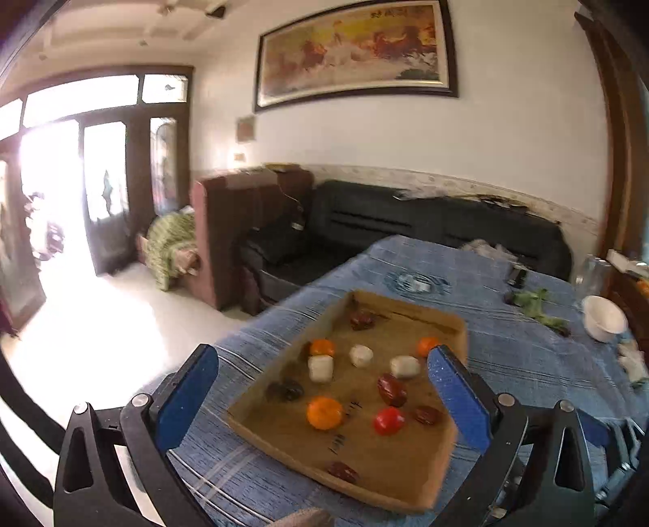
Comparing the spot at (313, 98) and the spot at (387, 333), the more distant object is the spot at (313, 98).
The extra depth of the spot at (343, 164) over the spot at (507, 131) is 0.74 m.
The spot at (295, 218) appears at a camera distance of 1.78 m.
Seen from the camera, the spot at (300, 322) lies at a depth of 0.39 m.
